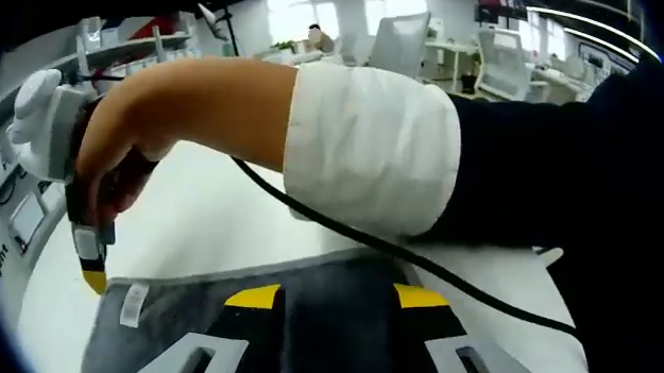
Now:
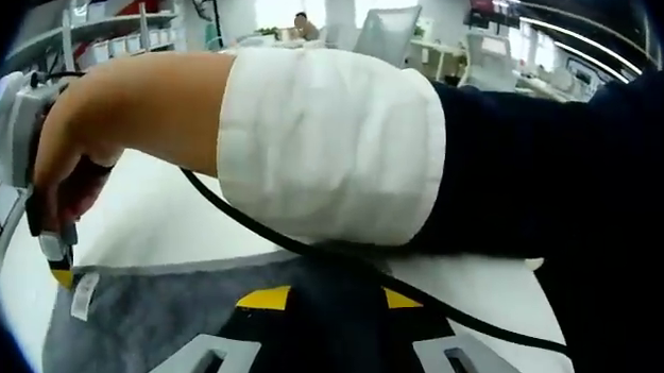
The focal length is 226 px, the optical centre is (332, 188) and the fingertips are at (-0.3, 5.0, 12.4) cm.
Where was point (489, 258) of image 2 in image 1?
[504, 248]
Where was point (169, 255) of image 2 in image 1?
[219, 263]
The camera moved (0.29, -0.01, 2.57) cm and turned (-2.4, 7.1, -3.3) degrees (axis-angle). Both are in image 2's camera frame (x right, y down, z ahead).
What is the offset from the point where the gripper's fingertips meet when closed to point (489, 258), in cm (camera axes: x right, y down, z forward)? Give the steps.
In image 1: (504, 248)
Lens distortion: too large to triangulate
Depth by eye ≈ 13.0 cm
Right of the camera ≈ 11.5 cm
Down from the camera ≈ 5.2 cm
From the fingertips = (right, down, depth) − fingertips = (11.5, 5.2, 13.0) − (-0.3, 5.0, 12.4) = (11.8, 0.2, 0.6) cm
If I closed now, would that point be between the fingertips? no
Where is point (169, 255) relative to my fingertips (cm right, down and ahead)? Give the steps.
In image 1: (219, 263)
Lens distortion: too large to triangulate
Depth by eye ≈ 13.8 cm
Right of the camera ≈ -12.8 cm
Down from the camera ≈ 5.3 cm
From the fingertips = (right, down, depth) − fingertips = (-12.8, 5.3, 13.8) − (-0.3, 5.0, 12.4) = (-12.5, 0.3, 1.4) cm
If I closed now, would that point be between the fingertips? no
